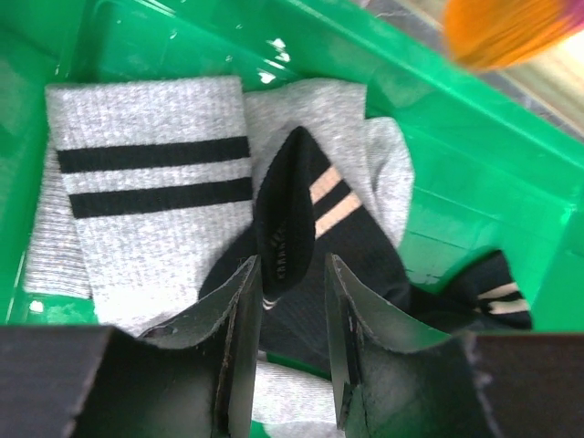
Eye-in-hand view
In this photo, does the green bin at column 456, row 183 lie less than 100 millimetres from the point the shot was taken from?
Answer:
No
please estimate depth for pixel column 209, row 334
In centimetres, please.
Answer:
Approximately 7.2 centimetres
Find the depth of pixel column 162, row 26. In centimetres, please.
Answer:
Approximately 15.0 centimetres
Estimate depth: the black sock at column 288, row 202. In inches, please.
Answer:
Approximately 6.4 inches
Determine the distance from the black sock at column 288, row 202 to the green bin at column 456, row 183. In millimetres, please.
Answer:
Approximately 126 millimetres
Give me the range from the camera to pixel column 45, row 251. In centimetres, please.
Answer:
Approximately 14.6 centimetres
